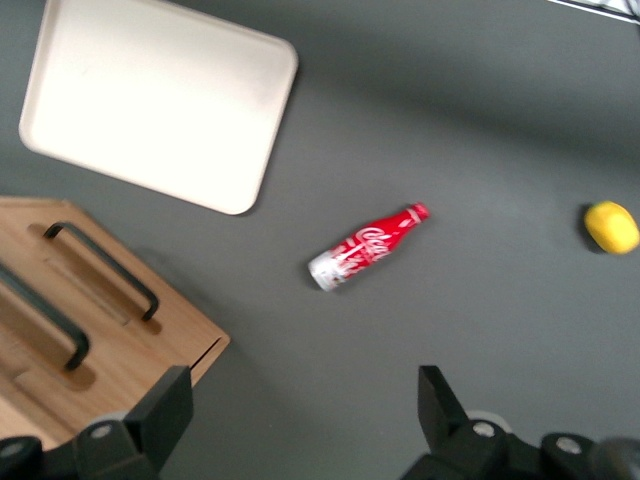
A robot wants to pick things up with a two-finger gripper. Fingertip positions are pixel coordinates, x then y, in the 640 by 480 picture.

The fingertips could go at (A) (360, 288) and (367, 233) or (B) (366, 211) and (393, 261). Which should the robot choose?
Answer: B

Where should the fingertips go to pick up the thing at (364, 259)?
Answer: [[356, 223], [381, 262]]

